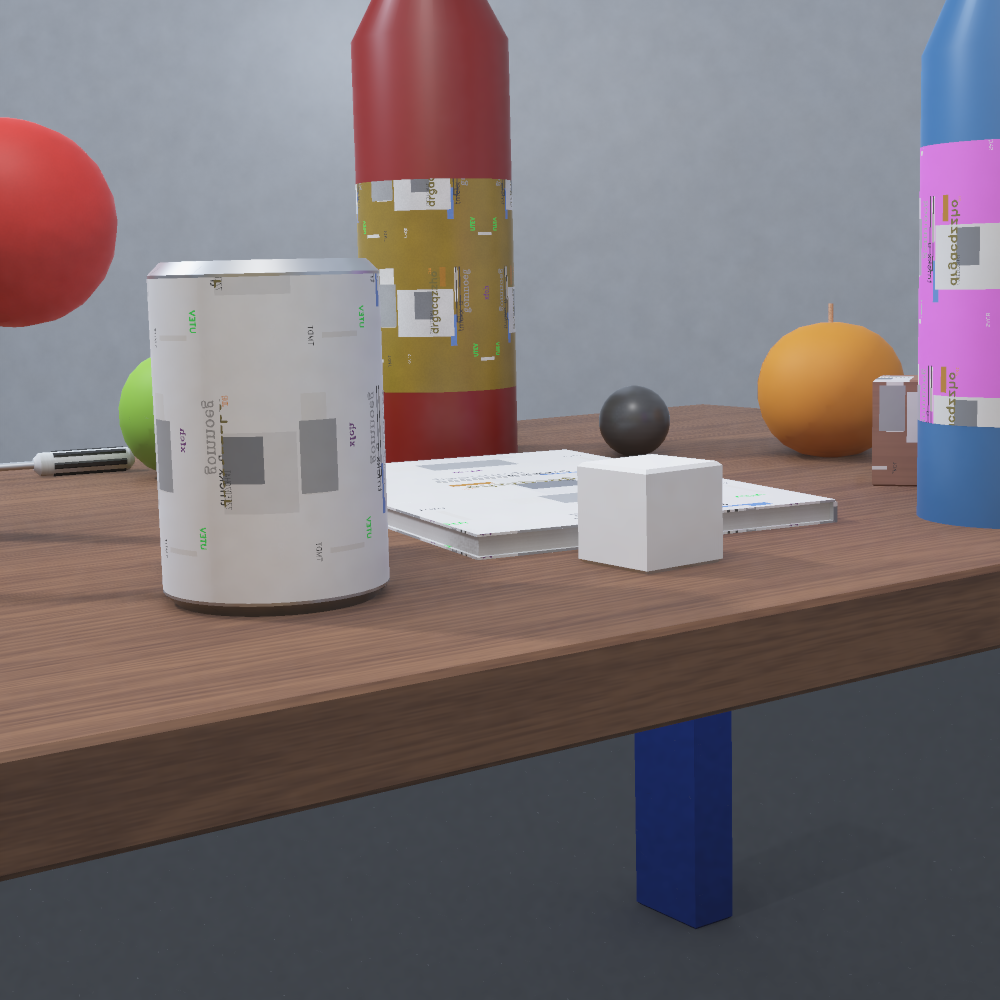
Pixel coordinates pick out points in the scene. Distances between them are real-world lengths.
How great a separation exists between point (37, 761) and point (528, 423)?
0.787 metres

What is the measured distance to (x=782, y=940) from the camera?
205.4 centimetres

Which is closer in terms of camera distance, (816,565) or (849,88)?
(816,565)

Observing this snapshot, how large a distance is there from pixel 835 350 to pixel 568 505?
0.255 metres

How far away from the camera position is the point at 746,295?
4.002 metres

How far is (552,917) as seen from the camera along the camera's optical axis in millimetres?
2144

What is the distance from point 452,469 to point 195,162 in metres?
3.423

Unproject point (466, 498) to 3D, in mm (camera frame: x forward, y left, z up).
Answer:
(702, 14, 1)

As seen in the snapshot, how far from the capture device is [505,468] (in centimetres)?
80.6

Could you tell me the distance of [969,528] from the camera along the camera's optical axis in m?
0.651

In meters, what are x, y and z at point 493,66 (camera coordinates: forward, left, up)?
(0.898, 0.004, 0.236)

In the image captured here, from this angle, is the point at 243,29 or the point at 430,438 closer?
the point at 430,438

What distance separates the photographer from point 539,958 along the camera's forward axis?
201.8 cm

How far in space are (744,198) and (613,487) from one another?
11.523ft

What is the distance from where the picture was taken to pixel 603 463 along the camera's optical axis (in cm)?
58.5

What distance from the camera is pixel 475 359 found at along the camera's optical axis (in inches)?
35.74

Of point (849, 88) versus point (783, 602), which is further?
point (849, 88)
